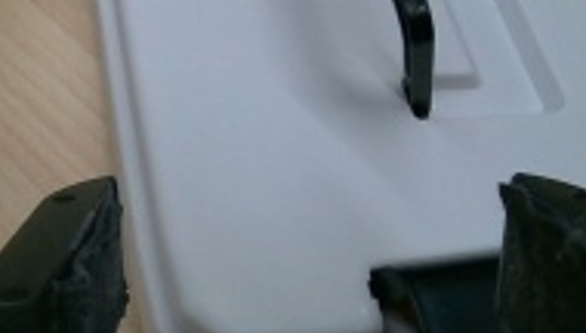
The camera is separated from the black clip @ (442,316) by 7 inches.
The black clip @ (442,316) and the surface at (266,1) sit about 4 inches from each other.
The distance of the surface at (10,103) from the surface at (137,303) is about 3 inches.
